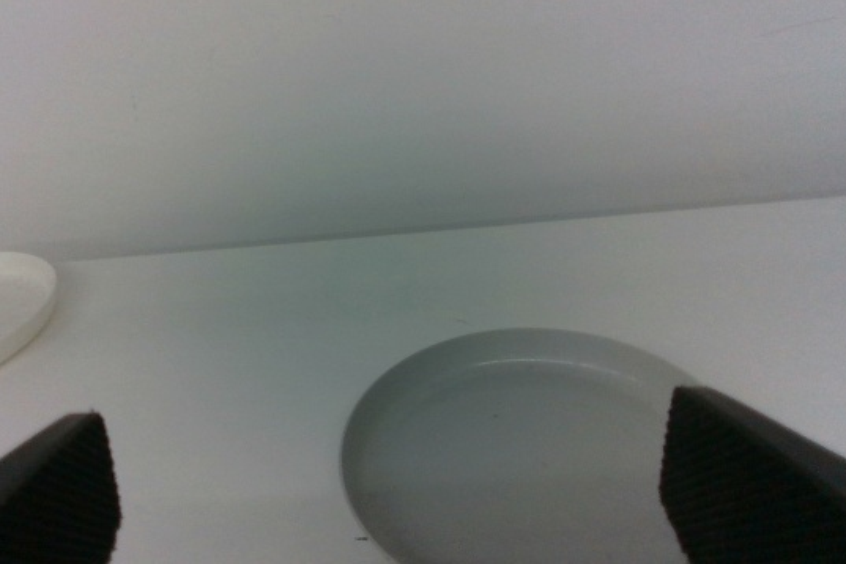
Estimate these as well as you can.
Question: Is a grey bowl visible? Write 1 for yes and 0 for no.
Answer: 1

